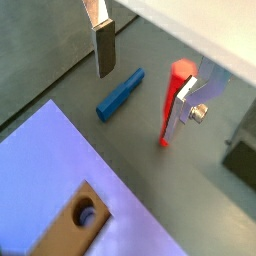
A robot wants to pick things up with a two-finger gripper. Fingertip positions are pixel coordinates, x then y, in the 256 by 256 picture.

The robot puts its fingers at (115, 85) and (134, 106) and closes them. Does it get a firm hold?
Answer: Yes

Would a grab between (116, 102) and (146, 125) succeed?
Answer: No

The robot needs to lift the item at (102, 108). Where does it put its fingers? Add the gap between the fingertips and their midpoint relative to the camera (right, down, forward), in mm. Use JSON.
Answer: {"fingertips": [[109, 88], [136, 105]], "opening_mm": 54, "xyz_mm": [-4, -41, 264]}

